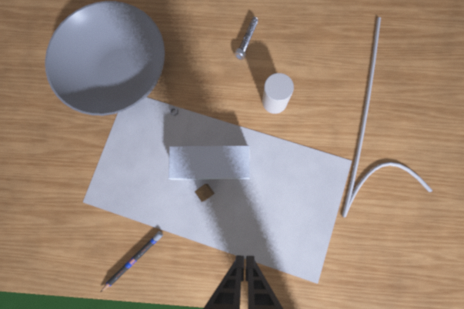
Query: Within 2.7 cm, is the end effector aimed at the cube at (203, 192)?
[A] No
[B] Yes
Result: [A] No
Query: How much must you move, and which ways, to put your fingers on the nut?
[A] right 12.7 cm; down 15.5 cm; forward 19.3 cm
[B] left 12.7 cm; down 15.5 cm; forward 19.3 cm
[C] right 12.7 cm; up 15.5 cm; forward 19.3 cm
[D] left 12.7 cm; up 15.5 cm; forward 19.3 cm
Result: [D] left 12.7 cm; up 15.5 cm; forward 19.3 cm
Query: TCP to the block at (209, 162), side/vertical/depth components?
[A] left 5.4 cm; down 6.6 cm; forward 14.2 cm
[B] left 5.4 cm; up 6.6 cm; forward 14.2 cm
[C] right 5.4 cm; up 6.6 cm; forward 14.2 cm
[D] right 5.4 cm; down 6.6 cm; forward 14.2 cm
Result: [B] left 5.4 cm; up 6.6 cm; forward 14.2 cm
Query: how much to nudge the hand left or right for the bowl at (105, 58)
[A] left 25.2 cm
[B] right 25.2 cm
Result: [A] left 25.2 cm
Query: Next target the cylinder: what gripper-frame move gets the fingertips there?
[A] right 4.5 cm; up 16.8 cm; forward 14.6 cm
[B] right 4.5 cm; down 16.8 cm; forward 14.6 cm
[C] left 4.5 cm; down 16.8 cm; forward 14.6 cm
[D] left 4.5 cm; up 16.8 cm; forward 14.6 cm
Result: [A] right 4.5 cm; up 16.8 cm; forward 14.6 cm
